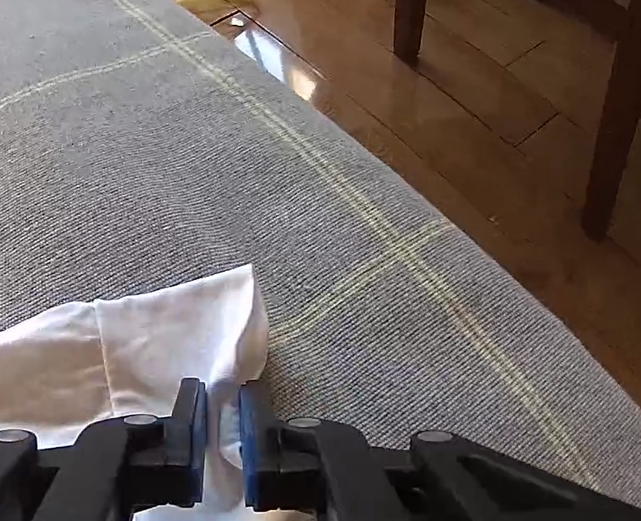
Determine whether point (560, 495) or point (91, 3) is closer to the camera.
Point (560, 495).
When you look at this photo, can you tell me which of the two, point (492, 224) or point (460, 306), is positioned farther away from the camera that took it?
Point (492, 224).
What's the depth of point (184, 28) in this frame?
Approximately 10.9 in.
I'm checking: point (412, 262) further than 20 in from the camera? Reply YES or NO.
NO.
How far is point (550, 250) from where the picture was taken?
Approximately 31.0 in.
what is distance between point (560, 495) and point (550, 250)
Approximately 30.4 in.
